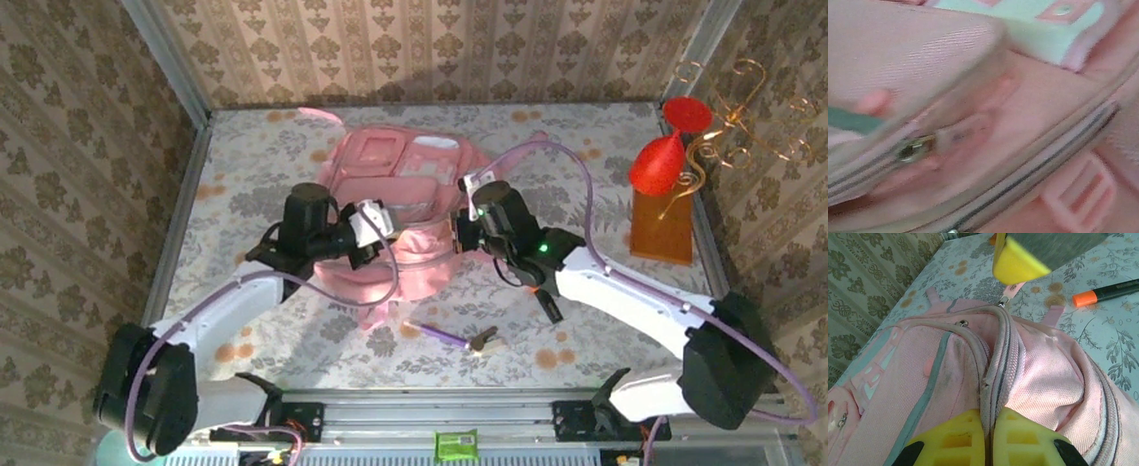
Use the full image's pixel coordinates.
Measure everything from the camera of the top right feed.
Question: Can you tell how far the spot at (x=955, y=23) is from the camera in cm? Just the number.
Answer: 17.8

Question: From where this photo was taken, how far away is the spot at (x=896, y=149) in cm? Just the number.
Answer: 12.3

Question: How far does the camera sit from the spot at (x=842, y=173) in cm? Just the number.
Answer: 11.5

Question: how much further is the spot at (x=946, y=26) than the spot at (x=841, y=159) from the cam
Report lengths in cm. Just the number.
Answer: 5.8

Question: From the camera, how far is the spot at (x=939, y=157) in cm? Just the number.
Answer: 12.8

